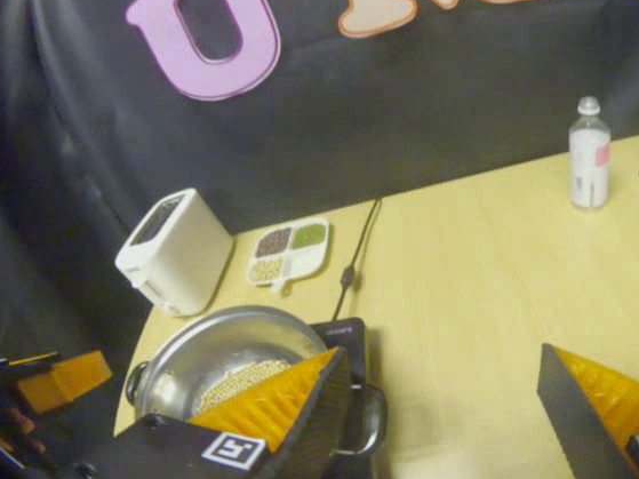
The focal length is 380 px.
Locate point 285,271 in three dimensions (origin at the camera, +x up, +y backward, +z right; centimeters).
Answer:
(-6.1, -62.7, -6.0)

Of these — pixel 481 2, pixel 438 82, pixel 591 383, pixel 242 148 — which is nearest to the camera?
pixel 591 383

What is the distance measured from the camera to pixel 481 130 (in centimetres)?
56.7

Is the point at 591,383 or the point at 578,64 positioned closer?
the point at 591,383

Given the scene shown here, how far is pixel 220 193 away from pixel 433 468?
62.2cm

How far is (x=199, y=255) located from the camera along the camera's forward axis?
0.671 m

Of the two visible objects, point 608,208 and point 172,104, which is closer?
point 608,208

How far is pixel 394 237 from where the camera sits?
608mm

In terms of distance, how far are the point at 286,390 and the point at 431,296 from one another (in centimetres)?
39.4

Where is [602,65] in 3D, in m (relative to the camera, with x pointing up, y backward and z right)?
(0.351, -0.432, 0.473)

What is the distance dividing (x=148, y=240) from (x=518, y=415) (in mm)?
652

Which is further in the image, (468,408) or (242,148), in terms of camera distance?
(242,148)

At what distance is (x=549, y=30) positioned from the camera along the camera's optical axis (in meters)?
0.407

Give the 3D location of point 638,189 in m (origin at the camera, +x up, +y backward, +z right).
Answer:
(0.087, -0.436, 0.521)

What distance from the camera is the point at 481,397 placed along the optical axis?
0.337m

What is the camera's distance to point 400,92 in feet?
1.741

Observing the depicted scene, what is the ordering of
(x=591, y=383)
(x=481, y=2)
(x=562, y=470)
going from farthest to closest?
(x=481, y=2)
(x=562, y=470)
(x=591, y=383)

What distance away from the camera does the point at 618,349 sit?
0.287 m

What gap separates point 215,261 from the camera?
71.1 centimetres

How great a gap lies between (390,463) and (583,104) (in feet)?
1.893

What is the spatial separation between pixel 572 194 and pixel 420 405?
425 millimetres

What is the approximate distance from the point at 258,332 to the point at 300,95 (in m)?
0.398

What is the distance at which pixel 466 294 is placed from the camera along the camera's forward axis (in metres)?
0.456
